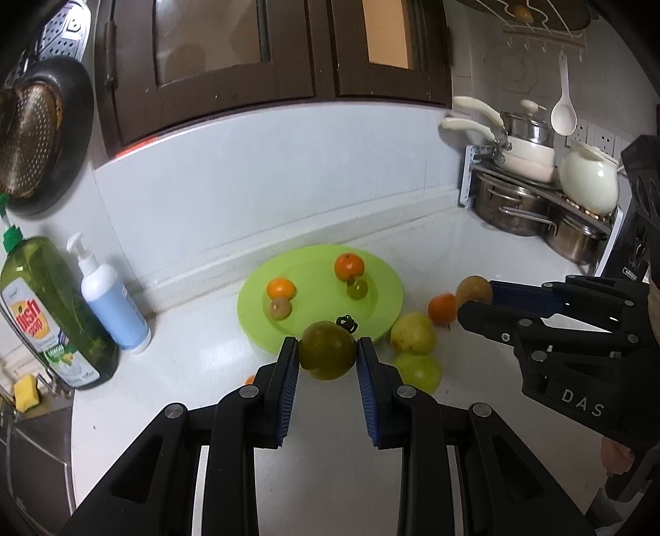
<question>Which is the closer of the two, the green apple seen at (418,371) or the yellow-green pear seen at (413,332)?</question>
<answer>the green apple</answer>
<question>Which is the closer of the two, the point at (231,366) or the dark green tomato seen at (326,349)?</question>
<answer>the dark green tomato seen at (326,349)</answer>
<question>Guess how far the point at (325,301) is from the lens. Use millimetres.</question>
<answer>337 mm</answer>
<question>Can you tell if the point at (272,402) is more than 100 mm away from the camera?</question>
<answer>no</answer>
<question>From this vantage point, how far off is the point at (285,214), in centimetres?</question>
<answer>39.6 cm</answer>
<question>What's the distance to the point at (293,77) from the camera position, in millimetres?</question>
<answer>325 mm</answer>
